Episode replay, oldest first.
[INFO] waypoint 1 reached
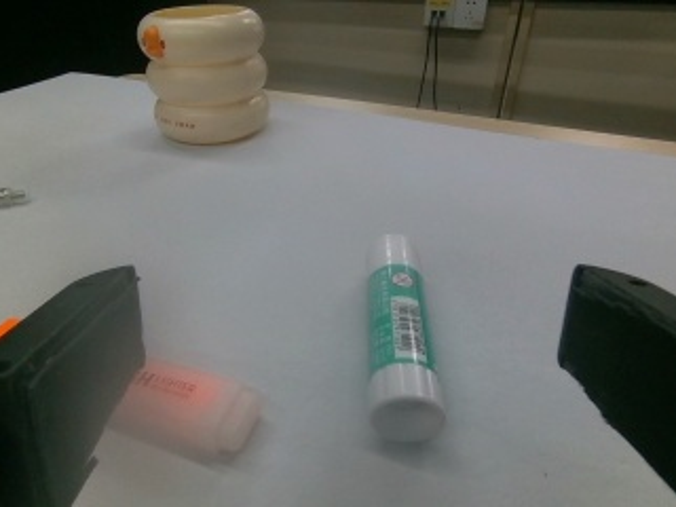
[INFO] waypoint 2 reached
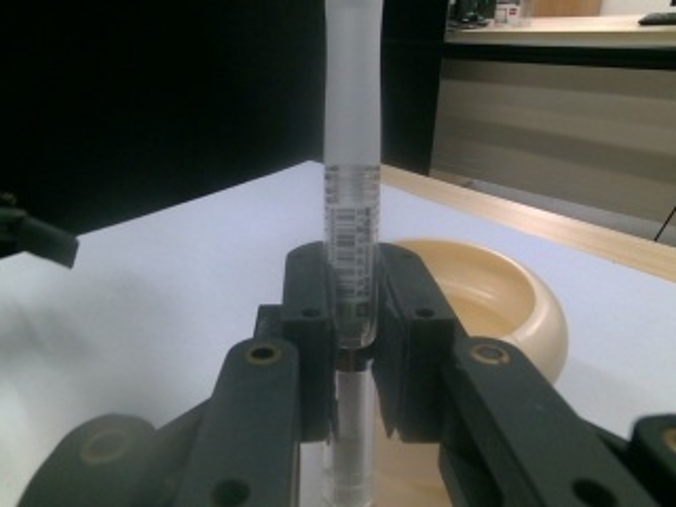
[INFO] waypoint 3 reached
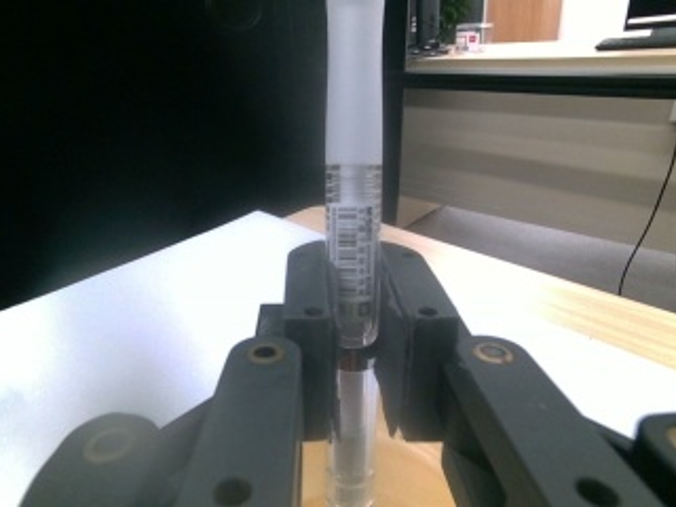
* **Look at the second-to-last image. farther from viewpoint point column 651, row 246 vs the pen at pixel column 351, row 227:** Point column 651, row 246.
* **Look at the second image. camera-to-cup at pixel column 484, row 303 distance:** 8.4 inches.
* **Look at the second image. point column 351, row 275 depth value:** 3.6 inches.
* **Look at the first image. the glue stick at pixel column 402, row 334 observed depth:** 6.6 inches.
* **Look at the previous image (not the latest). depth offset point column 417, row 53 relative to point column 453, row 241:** 40.0 inches.
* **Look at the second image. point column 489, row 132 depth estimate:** 61.9 inches.
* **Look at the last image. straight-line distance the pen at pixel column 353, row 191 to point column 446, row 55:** 61.2 inches.
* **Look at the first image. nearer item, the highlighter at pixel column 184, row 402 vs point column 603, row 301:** Point column 603, row 301.
